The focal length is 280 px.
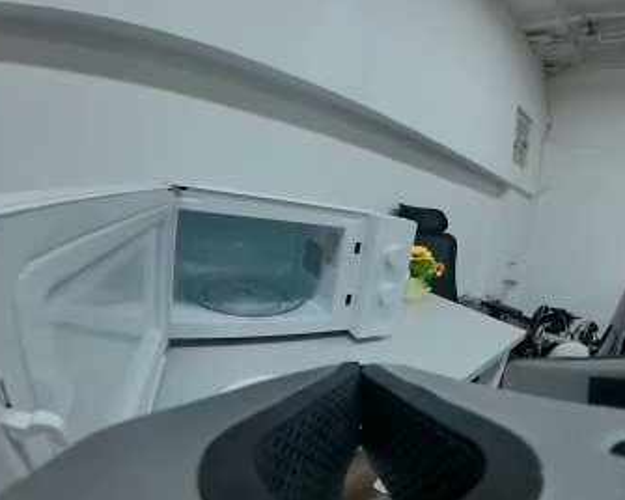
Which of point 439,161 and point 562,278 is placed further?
point 562,278

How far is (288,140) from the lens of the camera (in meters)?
1.22

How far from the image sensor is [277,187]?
1.25 m

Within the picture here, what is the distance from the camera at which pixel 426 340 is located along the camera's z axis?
57.6cm

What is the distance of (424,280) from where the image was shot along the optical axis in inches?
31.75

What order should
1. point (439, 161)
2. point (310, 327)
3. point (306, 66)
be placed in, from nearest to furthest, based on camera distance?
point (310, 327) < point (306, 66) < point (439, 161)

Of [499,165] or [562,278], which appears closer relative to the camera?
[499,165]

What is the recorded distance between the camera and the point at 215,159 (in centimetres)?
109.4

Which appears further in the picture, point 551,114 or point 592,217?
point 551,114

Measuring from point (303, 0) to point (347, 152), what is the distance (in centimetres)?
73.3

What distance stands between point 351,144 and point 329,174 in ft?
0.68

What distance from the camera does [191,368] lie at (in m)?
0.40

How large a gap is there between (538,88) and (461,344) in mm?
3262

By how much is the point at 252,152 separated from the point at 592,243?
3184 mm

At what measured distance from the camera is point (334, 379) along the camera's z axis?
9.8cm

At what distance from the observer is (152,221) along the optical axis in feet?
0.95

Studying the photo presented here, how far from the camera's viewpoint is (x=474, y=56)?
1.52m

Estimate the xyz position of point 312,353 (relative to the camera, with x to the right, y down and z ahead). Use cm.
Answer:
(-0.3, 18.4, 48.9)

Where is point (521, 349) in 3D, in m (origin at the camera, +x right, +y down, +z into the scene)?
(1.303, 0.668, 1.453)

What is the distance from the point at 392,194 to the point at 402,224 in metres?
1.17

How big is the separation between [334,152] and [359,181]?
0.22 m

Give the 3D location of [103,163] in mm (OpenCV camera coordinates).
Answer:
(-758, -295, 893)

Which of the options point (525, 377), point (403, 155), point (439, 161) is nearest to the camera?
point (525, 377)
